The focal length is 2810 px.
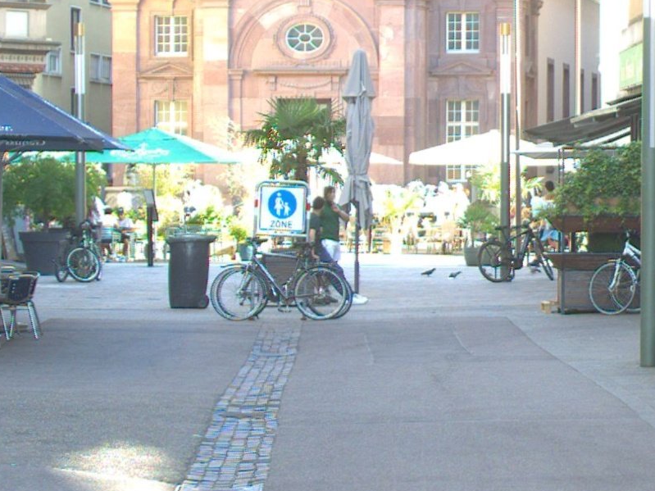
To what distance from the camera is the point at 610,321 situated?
112ft

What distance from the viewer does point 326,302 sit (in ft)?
120

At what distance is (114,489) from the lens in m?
16.1

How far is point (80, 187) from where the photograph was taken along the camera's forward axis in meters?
52.9

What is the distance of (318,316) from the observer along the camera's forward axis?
3696 cm

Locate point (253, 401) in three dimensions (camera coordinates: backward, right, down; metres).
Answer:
(-22.36, -0.58, 1.23)

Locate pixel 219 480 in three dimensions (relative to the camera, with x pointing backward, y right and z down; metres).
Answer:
(-17.02, -0.65, 1.41)

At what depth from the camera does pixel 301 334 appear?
33.9 metres

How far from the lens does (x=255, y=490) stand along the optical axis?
654 inches

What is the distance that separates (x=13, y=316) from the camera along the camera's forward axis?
1293 inches

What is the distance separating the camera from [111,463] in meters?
17.4

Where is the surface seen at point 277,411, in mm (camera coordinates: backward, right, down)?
(-21421, -381, 1255)
